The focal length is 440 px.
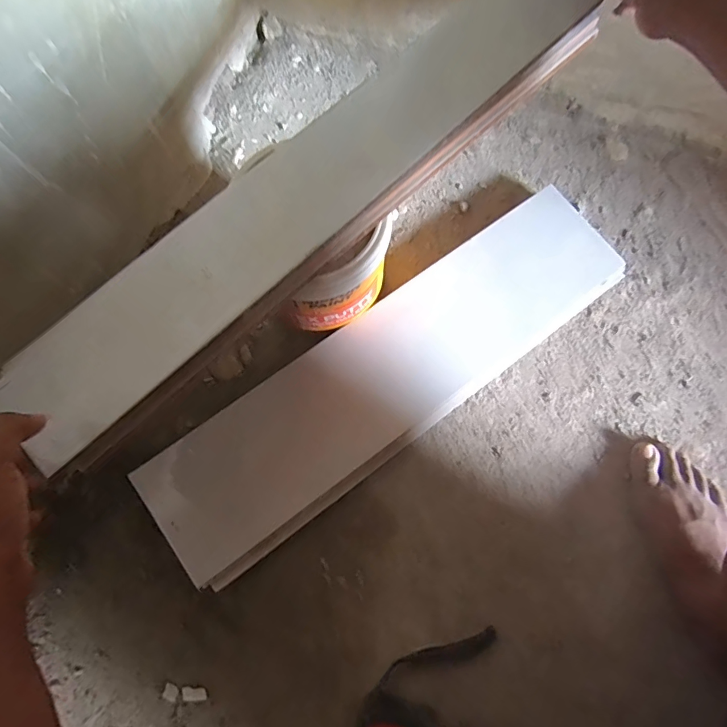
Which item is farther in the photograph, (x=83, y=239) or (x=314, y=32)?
(x=314, y=32)

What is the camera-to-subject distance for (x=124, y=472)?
0.494m

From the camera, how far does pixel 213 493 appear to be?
1.617 ft

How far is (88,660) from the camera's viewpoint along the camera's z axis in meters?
0.480

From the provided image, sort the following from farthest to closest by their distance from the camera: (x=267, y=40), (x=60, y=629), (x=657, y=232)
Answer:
(x=267, y=40)
(x=657, y=232)
(x=60, y=629)

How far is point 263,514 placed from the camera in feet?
1.628

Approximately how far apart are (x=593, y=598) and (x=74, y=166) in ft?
2.229

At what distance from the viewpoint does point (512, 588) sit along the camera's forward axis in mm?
476

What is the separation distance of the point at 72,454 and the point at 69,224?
0.234m

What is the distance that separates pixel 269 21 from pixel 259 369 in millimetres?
497

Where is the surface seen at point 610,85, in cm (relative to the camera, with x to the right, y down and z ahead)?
(30.8, -34.7, 54.6)

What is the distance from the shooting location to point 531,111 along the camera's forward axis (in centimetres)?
61.0

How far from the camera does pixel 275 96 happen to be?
621 millimetres

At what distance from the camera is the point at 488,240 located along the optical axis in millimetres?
546

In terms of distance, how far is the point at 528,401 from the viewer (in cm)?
52.5

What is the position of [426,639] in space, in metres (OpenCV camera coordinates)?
(0.067, 0.294, 0.466)

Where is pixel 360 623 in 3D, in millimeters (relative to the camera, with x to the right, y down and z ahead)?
(-3, 280, 471)

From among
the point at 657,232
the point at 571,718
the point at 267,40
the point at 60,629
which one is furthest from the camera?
the point at 267,40

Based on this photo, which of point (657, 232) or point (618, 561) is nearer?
point (618, 561)

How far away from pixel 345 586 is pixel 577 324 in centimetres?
41.6

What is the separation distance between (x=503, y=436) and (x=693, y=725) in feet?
1.085

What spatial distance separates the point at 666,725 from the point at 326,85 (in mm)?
866

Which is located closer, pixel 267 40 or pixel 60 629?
pixel 60 629
